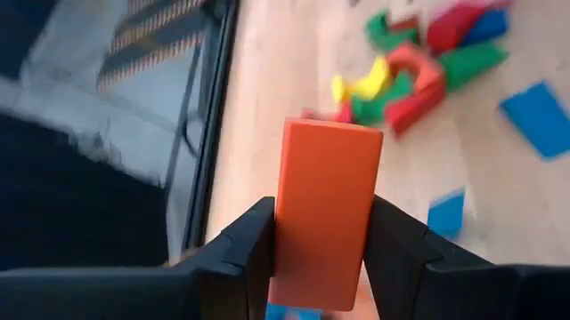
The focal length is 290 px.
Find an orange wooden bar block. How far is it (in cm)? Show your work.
Position in the image: (324, 212)
Endpoints: (275, 208), (369, 222)
Size in the image = √((369 - 275)² + (222 - 208)²) = 95 px
Physical size ≈ 2.9 cm
Distance = focal length × physical size / size in the image = 290 × 2.9 / 95 = 8.9 cm
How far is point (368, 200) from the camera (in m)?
0.086
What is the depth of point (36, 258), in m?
0.980
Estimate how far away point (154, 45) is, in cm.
254.8
